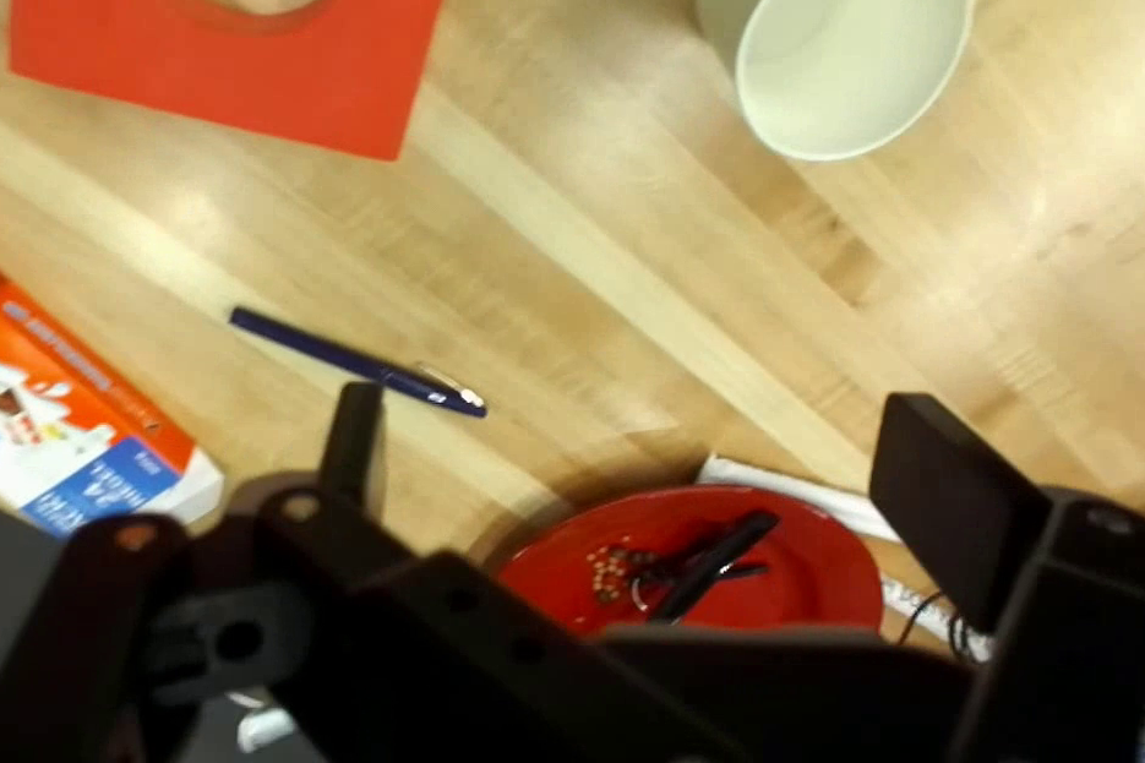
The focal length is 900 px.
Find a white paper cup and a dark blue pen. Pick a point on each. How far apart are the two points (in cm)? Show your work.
White paper cup: at (848, 42), depth ≈ 34.5 cm
Dark blue pen: at (358, 363), depth ≈ 45.6 cm
Gap in the image plane ≈ 23.9 cm
Depth gap = 45.6 - 34.5 = 11.1 cm
Total distance = sqrt(gap in the image plane^2 + depth gap^2) = sqrt(23.9^2 + 11.1^2) = 26.4 cm
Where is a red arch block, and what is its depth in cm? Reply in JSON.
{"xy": [212, 66], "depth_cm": 34.6}
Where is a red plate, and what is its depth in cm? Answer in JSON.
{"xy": [830, 549], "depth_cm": 53.6}
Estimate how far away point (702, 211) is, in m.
0.43
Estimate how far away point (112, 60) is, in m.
0.34
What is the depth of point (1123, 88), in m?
0.41
